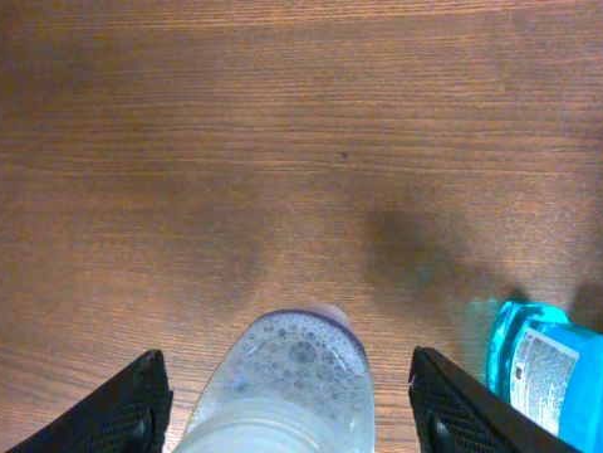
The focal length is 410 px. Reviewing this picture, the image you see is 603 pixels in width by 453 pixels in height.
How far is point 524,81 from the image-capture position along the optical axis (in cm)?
25.4

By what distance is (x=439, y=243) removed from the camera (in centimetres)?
25.7

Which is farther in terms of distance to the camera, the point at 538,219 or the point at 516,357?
the point at 538,219

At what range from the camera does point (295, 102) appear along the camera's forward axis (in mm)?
278

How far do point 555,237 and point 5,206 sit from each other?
15.39 inches

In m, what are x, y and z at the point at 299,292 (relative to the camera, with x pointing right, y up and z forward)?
(-0.001, -0.044, 0.270)

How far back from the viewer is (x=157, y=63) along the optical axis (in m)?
0.297

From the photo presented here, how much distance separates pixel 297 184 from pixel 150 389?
0.203 m

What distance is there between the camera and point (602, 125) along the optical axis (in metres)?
0.245

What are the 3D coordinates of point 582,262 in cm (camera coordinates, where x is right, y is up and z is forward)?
(16.7, -2.1, 24.2)

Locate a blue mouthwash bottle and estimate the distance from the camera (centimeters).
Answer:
(565, 376), 15.7 centimeters

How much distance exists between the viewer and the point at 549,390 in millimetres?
166

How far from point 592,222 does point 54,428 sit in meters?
0.280

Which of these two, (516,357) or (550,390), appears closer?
(550,390)

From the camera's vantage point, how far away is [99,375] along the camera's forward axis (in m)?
0.291

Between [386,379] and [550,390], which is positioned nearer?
[550,390]

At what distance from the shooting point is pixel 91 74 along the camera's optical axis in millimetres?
306

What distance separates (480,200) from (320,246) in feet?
0.340
